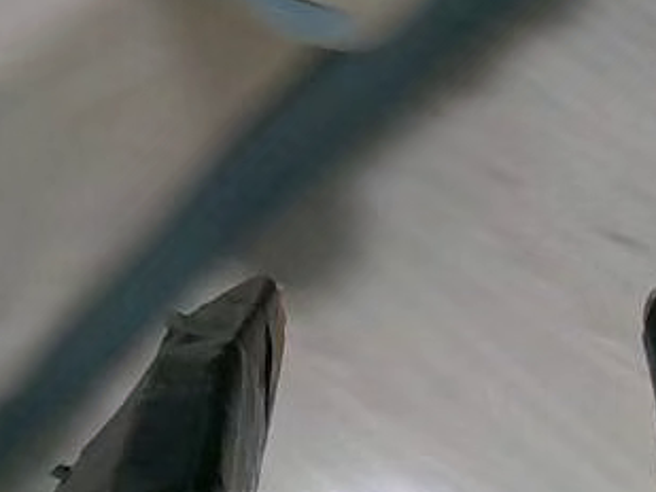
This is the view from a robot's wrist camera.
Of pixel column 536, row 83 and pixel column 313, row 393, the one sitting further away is pixel column 536, row 83.
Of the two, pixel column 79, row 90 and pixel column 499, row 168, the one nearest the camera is pixel column 79, row 90.
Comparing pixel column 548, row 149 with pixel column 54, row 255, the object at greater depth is pixel column 548, row 149.
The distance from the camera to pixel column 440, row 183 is 85cm.
